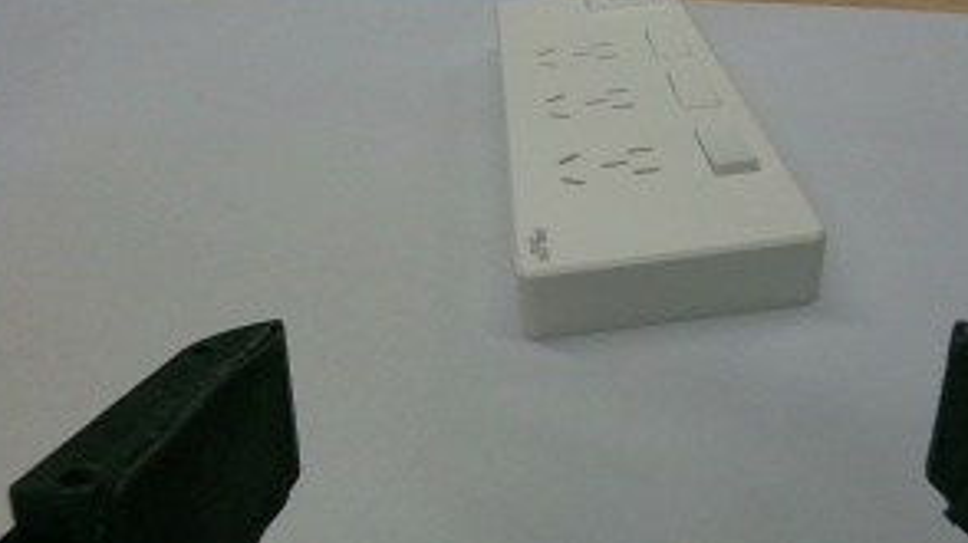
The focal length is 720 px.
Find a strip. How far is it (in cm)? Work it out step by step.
Position in the image: (640, 156)
Endpoints: (512, 169), (763, 136)
Apparent span = √((763 - 512)² + (169 - 136)²) = 253 px
True span ≈ 8.2 cm
Distance from the camera = focal length · true span / apparent span = 720 · 8.2 / 253 = 23.3 cm
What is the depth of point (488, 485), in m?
0.172
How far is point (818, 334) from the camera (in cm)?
19.8
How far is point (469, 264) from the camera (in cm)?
23.7
